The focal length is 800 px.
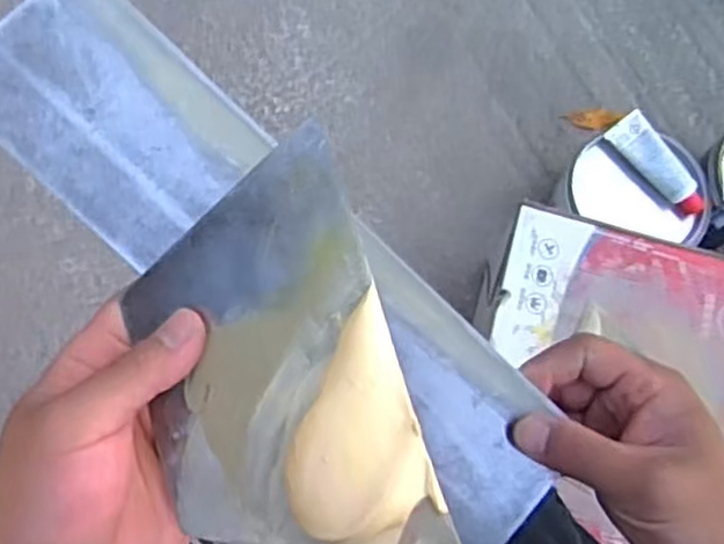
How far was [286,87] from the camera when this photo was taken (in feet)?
3.183

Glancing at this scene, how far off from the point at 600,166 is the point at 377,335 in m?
0.680

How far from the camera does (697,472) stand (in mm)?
372

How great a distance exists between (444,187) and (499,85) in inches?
6.14

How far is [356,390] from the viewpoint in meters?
0.307

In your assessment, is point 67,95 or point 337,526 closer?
point 337,526

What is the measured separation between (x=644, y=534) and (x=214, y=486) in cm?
19.5

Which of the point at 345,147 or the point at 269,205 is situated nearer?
the point at 269,205

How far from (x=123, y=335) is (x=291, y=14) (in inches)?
29.46

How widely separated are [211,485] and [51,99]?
190 mm

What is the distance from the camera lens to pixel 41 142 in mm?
371

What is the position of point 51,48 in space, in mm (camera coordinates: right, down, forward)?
(-147, -106, 372)

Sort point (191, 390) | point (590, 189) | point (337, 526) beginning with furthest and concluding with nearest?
point (590, 189) → point (191, 390) → point (337, 526)

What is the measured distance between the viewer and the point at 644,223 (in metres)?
0.901

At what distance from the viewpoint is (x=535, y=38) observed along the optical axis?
1010mm

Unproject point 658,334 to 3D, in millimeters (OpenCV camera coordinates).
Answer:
(264, 55, 719)

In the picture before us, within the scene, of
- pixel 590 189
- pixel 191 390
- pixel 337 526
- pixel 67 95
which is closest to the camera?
pixel 337 526

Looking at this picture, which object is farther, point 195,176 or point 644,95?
point 644,95

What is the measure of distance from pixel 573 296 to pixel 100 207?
1.549 feet

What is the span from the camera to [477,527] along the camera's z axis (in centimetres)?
40.0

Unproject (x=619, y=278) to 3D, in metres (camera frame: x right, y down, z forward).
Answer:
(0.233, 0.006, 0.727)

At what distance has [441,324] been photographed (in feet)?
1.295

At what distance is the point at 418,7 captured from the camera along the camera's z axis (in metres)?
1.017
